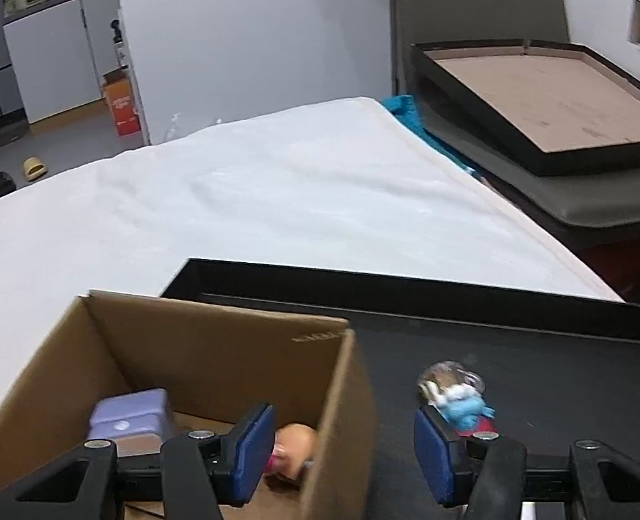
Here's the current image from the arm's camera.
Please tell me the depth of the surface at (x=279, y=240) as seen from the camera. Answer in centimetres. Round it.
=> Roughly 44 cm from the viewpoint.
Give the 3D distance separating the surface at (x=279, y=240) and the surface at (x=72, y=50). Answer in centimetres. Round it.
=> About 252 cm apart.
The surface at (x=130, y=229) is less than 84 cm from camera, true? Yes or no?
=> yes
